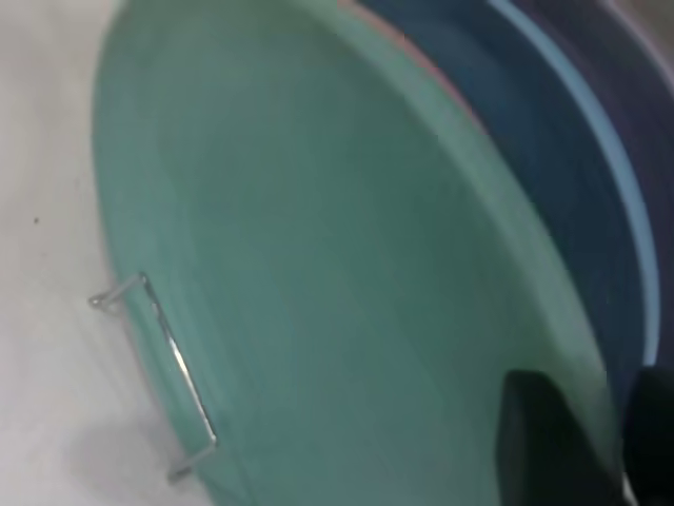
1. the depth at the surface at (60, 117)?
That's 30.5 centimeters.
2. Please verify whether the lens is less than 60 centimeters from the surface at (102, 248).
yep
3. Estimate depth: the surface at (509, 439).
I'd estimate 11.8 centimeters.
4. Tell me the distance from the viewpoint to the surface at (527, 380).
About 11.8 centimeters.
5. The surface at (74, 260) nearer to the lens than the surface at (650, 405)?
nope
